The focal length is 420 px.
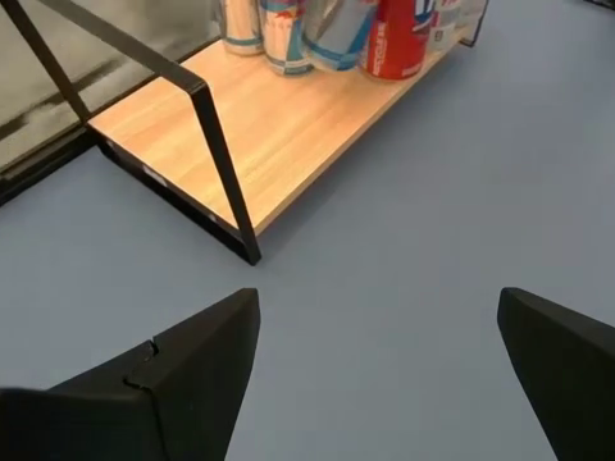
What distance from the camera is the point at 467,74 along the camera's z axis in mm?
469

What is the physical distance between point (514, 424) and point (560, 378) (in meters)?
0.236

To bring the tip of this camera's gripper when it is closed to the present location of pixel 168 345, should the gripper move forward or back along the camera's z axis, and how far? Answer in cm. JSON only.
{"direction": "back", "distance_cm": 3.4}

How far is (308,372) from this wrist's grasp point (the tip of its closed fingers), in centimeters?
20.2

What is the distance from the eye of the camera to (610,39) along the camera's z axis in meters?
0.509

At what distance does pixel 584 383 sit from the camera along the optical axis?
0.070 metres

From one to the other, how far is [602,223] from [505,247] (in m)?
0.102

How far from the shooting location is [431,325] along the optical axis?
0.308 meters

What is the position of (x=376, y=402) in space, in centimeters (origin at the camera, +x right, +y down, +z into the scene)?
(4.7, 11.8, 28.0)

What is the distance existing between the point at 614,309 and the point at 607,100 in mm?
270

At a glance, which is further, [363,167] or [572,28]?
[572,28]

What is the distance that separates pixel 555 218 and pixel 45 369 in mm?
427

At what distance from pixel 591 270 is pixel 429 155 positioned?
0.578ft

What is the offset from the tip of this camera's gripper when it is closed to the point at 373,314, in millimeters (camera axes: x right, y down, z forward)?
(32, 44, 207)

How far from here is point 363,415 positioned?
276 millimetres

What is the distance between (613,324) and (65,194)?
47.5 cm

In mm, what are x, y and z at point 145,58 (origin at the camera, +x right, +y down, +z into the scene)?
(-77, -83, 205)

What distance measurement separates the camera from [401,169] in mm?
392

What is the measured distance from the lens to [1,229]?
36.8 cm

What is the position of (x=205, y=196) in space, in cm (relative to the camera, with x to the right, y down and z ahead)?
(-7.6, -2.6, 32.2)

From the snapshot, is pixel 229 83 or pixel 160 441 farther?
pixel 229 83

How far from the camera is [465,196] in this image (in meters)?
0.374

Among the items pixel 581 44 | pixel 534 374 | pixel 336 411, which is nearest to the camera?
pixel 534 374

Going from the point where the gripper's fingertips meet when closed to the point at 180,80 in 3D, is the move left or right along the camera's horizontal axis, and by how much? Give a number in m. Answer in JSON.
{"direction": "left", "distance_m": 0.078}

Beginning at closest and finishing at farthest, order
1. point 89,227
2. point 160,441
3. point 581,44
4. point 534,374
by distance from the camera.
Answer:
point 160,441 < point 534,374 < point 89,227 < point 581,44

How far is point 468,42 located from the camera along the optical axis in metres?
0.496

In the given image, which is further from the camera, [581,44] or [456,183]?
[581,44]
